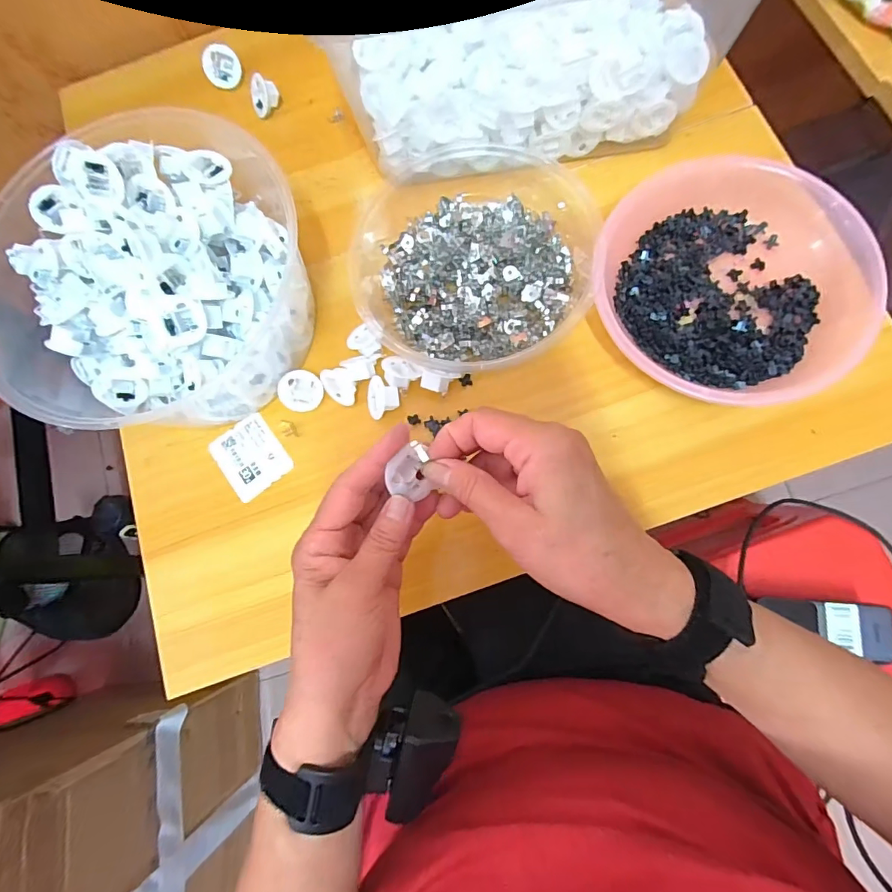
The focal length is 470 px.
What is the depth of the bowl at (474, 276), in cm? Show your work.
Edge pixels: (350, 262), (592, 262)
Real size ≈ 19.2 cm
Size in the image = 592 - 350 = 242 px
Depth = focal length × real size / size in the image = 470 × 19.2 / 242 = 37.3 cm
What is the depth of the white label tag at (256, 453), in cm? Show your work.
Edge pixels: (229, 429), (270, 487)
Real size ≈ 5.7 cm
Size in the image = √((270 - 229)² + (487 - 429)²) = 71 px
Depth = focal length × real size / size in the image = 470 × 5.7 / 71 = 37.7 cm
